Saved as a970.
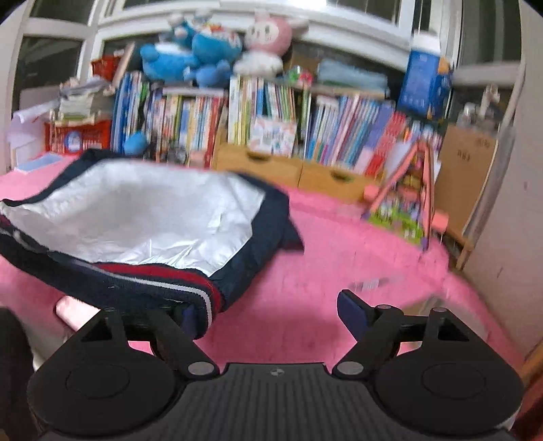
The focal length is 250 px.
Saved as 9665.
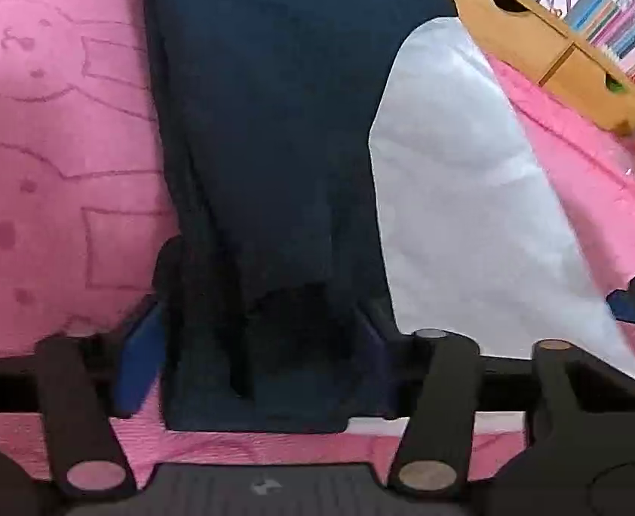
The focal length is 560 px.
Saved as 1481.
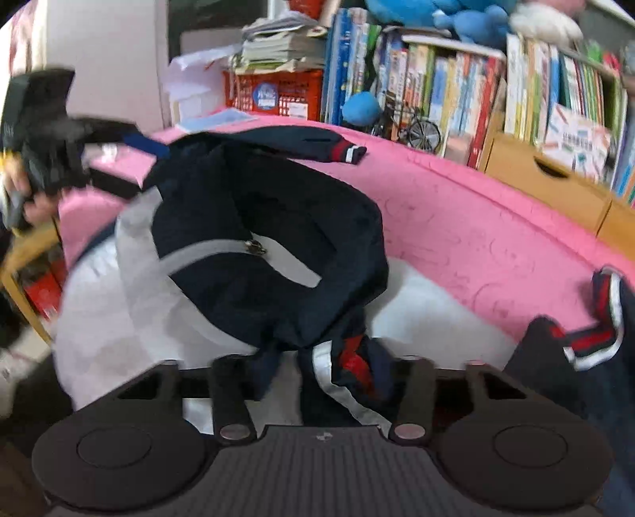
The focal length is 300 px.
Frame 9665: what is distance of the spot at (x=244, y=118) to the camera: Roughly 7.4 inches
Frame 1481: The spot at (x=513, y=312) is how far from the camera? Roughly 9.0 inches
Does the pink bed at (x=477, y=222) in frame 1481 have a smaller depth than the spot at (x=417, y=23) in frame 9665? No
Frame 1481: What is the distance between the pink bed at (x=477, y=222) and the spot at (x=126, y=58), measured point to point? Roughly 32.2 inches
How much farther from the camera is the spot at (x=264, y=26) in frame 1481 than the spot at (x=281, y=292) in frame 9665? 13.7 inches
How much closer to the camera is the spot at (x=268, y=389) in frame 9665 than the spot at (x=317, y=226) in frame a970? 14.3 inches
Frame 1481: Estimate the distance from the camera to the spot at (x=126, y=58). Roughly 17.8 inches
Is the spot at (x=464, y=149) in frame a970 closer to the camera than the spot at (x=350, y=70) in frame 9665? No
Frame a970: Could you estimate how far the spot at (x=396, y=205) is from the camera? Roughly 20.8 inches
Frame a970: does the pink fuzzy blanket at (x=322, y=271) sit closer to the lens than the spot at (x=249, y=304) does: No
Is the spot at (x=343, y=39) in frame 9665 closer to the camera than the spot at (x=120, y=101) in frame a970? Yes
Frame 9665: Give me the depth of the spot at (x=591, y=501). Roughly 2.2 inches
